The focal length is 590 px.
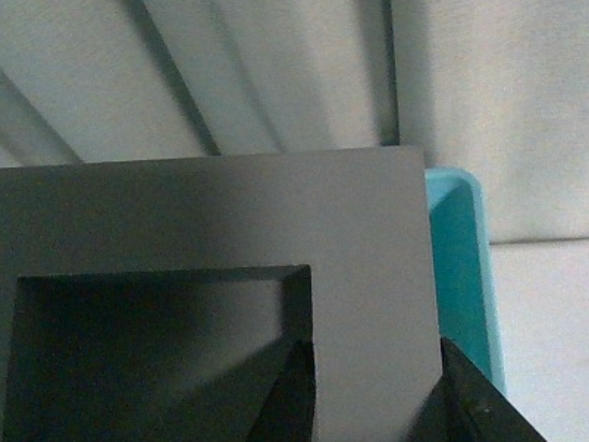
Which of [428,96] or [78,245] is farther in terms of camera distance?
[428,96]

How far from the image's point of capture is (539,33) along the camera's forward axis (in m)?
0.203

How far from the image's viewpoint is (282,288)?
0.339ft

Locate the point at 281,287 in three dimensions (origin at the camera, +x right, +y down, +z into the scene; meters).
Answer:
(-0.002, 0.012, 0.103)

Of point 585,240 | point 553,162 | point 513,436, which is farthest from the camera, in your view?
point 585,240

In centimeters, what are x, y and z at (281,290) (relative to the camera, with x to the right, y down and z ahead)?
(-0.2, 1.2, 10.3)

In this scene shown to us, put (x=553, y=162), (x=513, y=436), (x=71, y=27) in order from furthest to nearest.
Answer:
(x=553, y=162) → (x=71, y=27) → (x=513, y=436)

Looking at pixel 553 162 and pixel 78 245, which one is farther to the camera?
pixel 553 162

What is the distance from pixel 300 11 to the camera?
197mm

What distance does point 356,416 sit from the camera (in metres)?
0.084

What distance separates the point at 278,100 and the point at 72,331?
5.98 inches

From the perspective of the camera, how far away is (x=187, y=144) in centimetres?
28.1

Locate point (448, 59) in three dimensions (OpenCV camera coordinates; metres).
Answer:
(0.055, -0.058, 0.208)

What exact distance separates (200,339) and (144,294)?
0.013 m

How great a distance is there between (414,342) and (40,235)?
0.062 meters

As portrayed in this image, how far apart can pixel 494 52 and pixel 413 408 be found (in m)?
0.162

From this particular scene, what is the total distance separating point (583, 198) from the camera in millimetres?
288

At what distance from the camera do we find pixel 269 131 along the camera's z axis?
0.256 metres

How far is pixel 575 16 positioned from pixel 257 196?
6.29 inches

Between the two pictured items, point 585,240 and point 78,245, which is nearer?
point 78,245

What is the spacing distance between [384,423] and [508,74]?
173 mm

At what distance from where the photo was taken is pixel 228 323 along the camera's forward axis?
103 mm

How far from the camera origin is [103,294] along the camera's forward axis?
4.15 inches
